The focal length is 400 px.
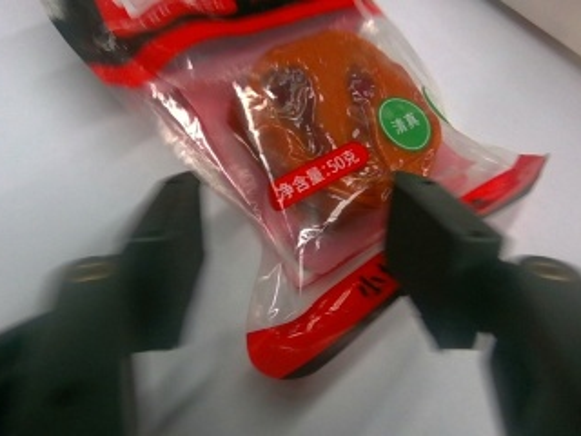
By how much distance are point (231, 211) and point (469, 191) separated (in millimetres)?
66

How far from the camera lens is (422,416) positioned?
101 millimetres

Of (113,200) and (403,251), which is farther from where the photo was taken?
(113,200)

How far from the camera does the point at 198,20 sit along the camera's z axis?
4.85 inches

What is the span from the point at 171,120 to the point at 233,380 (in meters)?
0.071

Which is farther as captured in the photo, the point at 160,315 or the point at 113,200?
the point at 113,200

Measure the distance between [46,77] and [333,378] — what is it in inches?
4.81

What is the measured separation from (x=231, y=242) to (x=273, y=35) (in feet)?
0.221

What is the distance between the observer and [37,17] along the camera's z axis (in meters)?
0.128

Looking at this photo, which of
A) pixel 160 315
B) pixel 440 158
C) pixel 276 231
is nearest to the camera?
pixel 160 315

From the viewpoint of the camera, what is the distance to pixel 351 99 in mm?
114

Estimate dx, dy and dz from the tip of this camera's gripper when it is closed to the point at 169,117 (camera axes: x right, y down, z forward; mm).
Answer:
(-34, -24, 2)

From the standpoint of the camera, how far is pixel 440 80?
0.164m

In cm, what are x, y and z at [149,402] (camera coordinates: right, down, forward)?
(-3.2, 4.1, 8.7)

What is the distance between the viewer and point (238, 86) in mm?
111

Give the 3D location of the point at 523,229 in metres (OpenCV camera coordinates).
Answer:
(0.080, 0.004, 0.138)

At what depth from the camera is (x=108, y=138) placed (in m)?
0.114

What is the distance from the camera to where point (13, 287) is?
0.295ft

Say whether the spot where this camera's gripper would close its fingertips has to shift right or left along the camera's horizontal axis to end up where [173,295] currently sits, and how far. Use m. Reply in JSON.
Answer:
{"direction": "left", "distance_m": 0.021}

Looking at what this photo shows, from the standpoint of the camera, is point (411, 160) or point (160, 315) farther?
point (411, 160)

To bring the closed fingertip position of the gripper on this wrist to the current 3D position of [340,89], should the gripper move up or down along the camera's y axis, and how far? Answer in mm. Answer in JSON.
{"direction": "up", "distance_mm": 32}

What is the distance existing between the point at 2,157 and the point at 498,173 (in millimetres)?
145

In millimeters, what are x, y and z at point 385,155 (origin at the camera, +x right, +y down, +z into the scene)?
(26, -17, 108)

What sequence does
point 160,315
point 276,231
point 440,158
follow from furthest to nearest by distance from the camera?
1. point 440,158
2. point 276,231
3. point 160,315

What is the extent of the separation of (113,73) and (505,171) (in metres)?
0.121

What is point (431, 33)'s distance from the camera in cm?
17.7

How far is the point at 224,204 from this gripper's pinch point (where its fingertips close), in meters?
0.020
